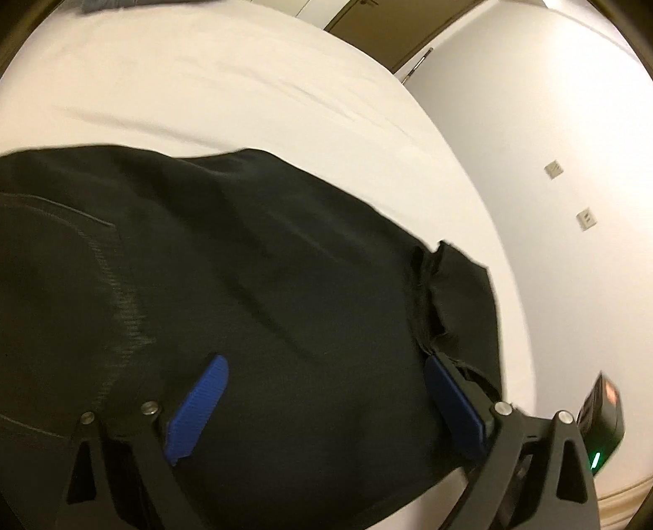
how far away is the pants located at (250, 293) from the camera in this shot
I need it in inches. Write numbers in words. six inches
Which object has the greater depth, the surface at (230, 283) or the surface at (502, 209)? the surface at (502, 209)
From this vantage point, how far off is the surface at (395, 362) (inches)? Write numbers in words. seven inches
Is the surface at (407, 414) further away from the camera than the surface at (509, 205)? Return a boolean. false
what depth is the surface at (251, 183) at
I need it in inches. Write numbers in words. seven inches
Need depth of the surface at (393, 126) from the camera. I need it in inches. Write numbers in words. eighteen inches
Kindly provide the distance between the surface at (407, 414) and the pants located at (250, 293). I need it in inches. Write numbers in words. five inches
